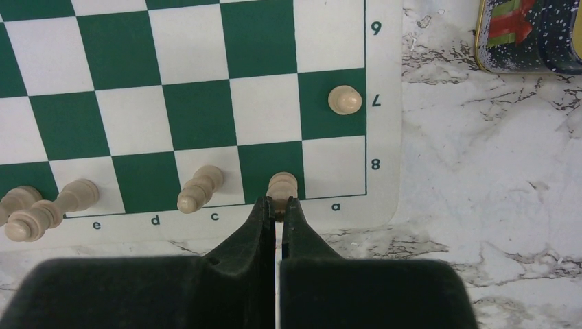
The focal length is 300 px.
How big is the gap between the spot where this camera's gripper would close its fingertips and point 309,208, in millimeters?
38

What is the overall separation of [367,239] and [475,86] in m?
0.110

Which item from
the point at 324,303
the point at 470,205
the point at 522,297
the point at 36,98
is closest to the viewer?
the point at 324,303

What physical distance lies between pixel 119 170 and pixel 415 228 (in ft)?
0.607

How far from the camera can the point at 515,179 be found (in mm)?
181

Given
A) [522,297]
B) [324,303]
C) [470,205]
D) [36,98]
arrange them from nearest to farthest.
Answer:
[324,303], [36,98], [470,205], [522,297]

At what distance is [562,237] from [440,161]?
0.103 metres

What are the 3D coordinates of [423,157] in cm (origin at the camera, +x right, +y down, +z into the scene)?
(7.8, -0.6, 17.6)

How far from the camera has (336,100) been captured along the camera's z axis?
0.155m

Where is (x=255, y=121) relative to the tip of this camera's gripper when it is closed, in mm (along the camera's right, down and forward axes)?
(-16, -44, 18)

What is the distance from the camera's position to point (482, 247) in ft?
0.639

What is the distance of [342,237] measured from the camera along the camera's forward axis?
0.190 meters

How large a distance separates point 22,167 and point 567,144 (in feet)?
1.059

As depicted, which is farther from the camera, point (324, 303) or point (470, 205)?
point (470, 205)

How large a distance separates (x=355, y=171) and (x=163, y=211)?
0.392ft

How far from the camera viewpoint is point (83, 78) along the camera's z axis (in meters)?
0.159

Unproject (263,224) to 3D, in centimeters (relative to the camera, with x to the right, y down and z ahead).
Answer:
(-1.0, 2.0, 10.4)

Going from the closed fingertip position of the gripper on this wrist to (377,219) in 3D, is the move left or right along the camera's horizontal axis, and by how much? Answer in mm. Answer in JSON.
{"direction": "right", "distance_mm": 58}

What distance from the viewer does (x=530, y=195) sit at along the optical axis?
185 mm

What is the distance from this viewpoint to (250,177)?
177mm

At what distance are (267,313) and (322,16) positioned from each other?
140mm

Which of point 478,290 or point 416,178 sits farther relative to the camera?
point 478,290

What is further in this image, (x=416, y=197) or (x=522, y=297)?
(x=522, y=297)

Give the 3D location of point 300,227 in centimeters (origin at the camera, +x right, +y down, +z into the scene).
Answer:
(0.3, 2.1, 10.1)

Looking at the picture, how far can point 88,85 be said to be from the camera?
0.160 meters

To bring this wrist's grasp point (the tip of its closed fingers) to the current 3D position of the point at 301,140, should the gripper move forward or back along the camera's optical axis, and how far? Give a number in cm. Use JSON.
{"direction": "forward", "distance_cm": 2.2}

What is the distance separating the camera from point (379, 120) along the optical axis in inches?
6.63
